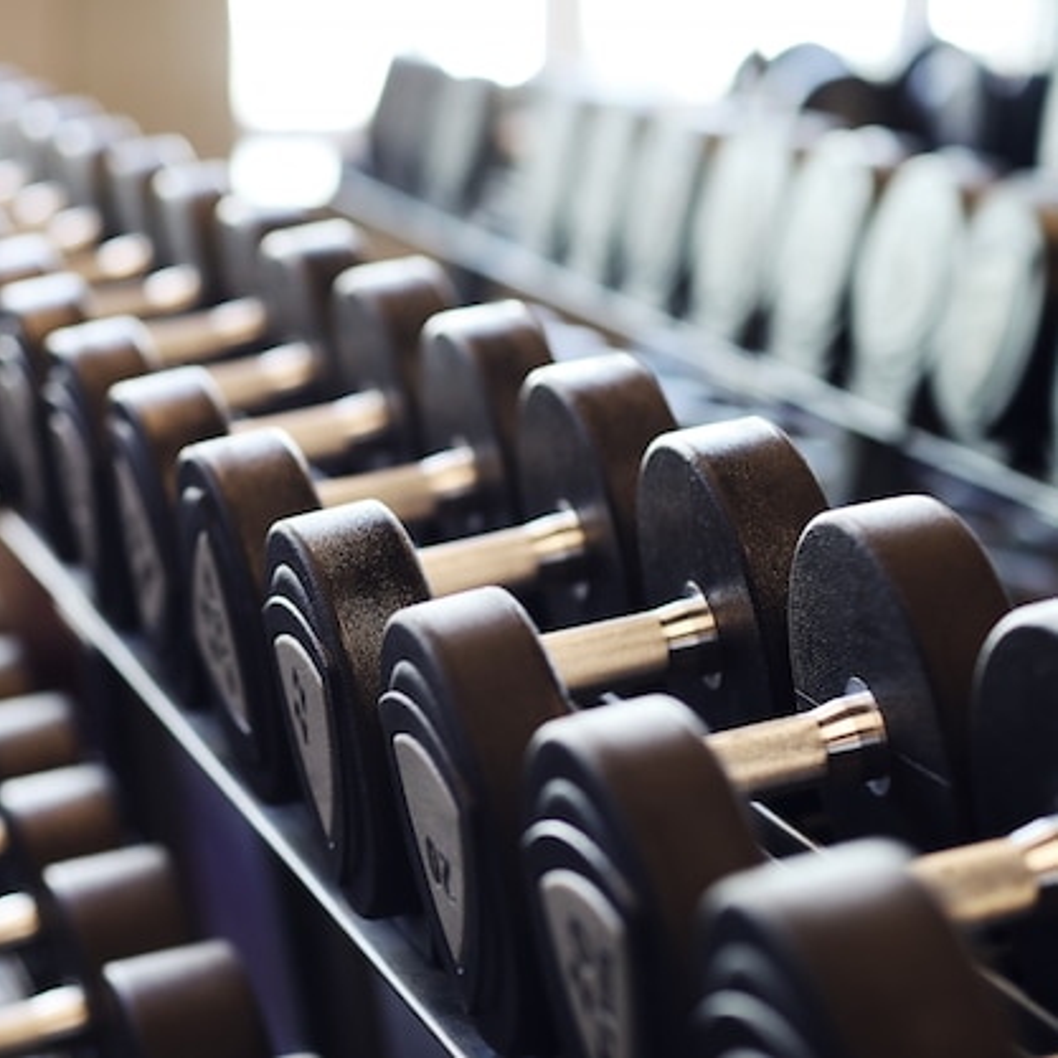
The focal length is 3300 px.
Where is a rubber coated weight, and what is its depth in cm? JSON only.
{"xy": [561, 668], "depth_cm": 165.6}
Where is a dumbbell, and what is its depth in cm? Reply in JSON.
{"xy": [397, 572], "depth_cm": 165.3}
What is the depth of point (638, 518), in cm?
172.4
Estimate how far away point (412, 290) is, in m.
2.163
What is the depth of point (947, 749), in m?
1.516
